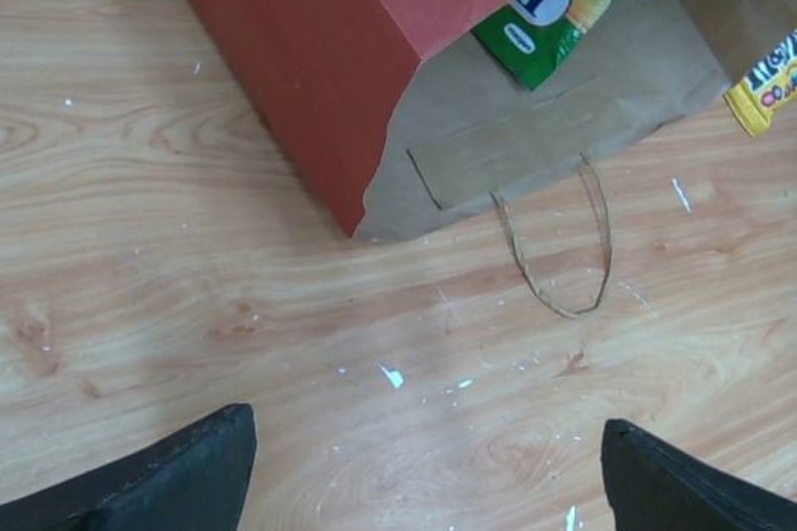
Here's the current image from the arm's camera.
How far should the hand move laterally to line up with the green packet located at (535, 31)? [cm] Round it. Right by 6 cm
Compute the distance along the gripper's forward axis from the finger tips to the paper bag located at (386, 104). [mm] Approx. 104 mm
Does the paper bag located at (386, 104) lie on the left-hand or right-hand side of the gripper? Left
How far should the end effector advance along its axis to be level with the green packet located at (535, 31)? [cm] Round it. Approx. 31 cm
